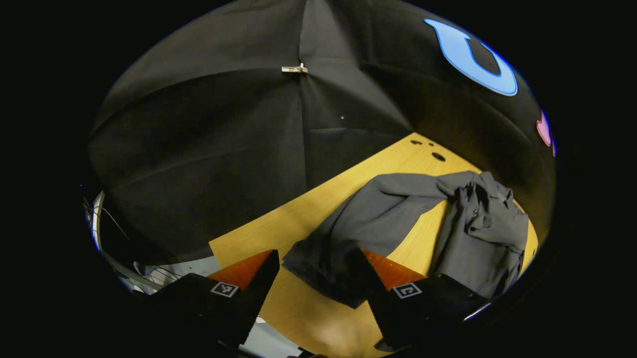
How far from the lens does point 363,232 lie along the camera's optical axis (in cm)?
19.3

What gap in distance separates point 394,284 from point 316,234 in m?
0.131

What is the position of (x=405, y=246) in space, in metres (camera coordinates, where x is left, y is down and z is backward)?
(-0.129, 0.107, -0.194)

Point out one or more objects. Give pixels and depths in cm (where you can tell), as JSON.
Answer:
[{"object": "buttons", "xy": [475, 212]}, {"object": "black cloth wall", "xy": [224, 139], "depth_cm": 44.2}]

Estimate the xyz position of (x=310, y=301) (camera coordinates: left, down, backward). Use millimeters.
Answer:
(9, 150, -131)

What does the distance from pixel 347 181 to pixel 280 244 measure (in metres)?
0.177

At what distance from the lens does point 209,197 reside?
0.514 meters

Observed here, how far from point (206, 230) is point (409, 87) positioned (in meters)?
1.085

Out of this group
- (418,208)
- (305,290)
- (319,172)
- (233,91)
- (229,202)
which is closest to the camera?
(305,290)

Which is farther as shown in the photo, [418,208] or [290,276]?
[418,208]

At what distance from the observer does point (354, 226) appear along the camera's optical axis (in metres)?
0.196

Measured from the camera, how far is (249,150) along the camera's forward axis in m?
0.507

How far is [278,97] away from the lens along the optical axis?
45.7 centimetres

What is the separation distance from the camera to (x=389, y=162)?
1.219ft

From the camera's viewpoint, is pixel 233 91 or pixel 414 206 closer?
pixel 414 206

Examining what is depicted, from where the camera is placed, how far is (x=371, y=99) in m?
0.517

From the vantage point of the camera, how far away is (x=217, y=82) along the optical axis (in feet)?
1.048

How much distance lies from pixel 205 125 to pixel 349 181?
0.471 metres
